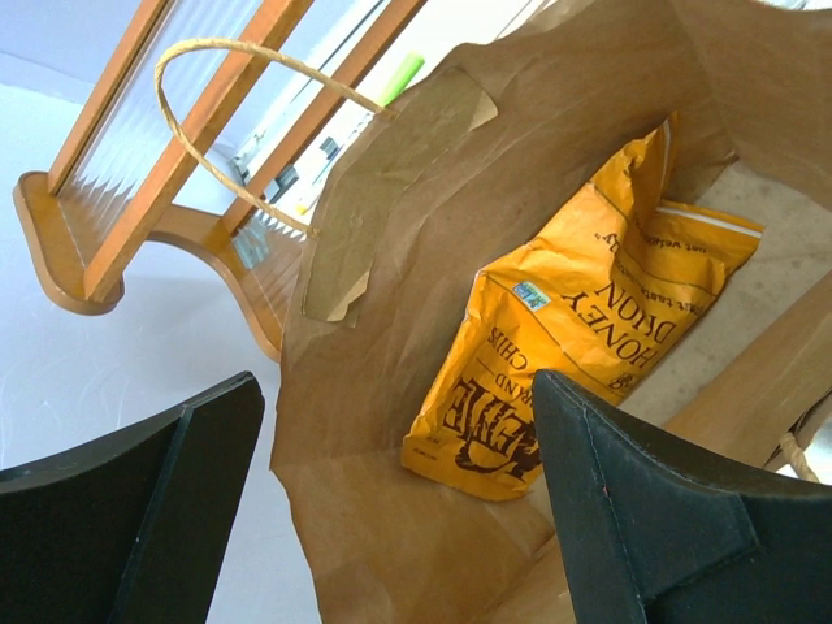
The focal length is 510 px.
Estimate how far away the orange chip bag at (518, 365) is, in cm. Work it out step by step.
Actual span ~ 27.4 cm
Endpoints: (411, 468), (688, 205)
Span in pixels = sqrt((688 - 411)**2 + (468 - 205)**2) = 382 px
Depth = focal length * actual span / span in pixels = 510 * 27.4 / 382 = 36.6 cm
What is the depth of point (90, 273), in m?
0.286
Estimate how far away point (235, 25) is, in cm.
23.8
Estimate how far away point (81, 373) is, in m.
0.379
